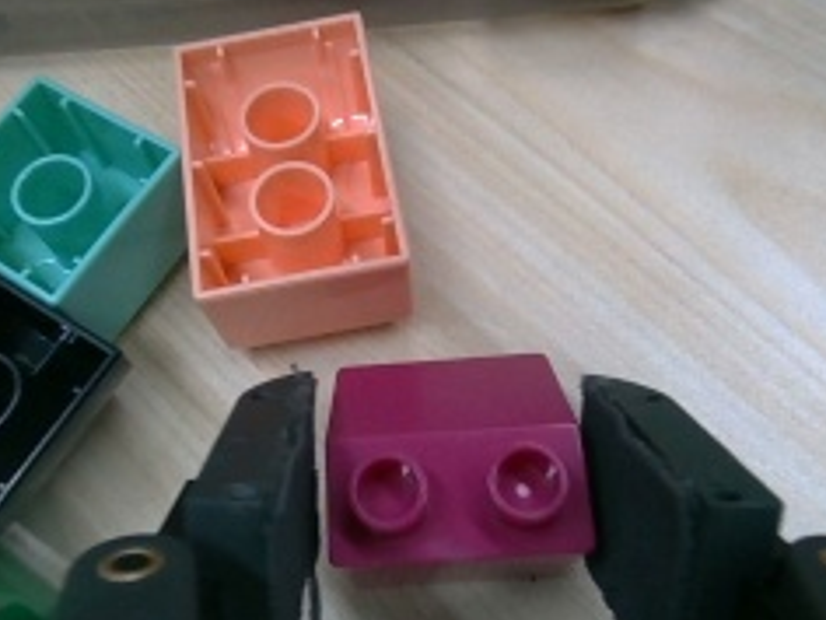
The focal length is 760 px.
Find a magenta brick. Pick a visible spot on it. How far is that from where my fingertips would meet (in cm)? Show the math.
Where the fingertips would meet: at (443, 429), depth ≈ 11.2 cm
Magenta brick: at (453, 439), depth ≈ 8.7 cm
Ahead = object depth - fingertip depth = 8.7 - 11.2 = -2.5 cm
Right of the fingertips ≈ -0.1 cm
Down from the fingertips ≈ 0.0 cm
Distance = √(ahead² + right² + down²) = √((-2.5)² + (-0.1)² + 0.0²) = 2.5 cm
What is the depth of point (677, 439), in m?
0.078
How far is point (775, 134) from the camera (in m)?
0.140
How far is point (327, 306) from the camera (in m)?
0.117
